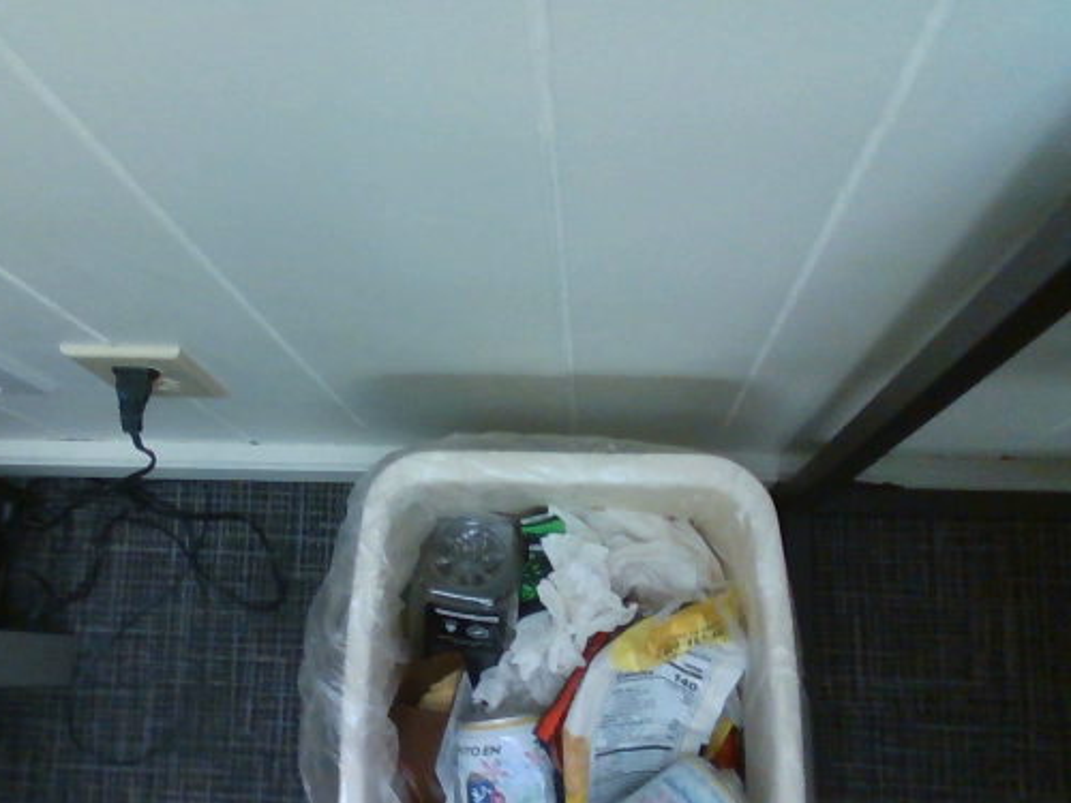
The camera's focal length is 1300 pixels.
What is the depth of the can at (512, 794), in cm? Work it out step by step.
Physical size ~ 6.2 cm
Opposite edges: (458, 798), (554, 791)
Size in the image = sqrt((554 - 458)**2 + (798 - 791)**2) = 96 px
Distance from the camera = focal length * physical size / size in the image = 1300 * 6.2 / 96 = 84.0 cm
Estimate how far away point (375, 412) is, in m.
1.015
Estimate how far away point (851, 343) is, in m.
0.772
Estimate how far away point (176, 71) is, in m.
0.501
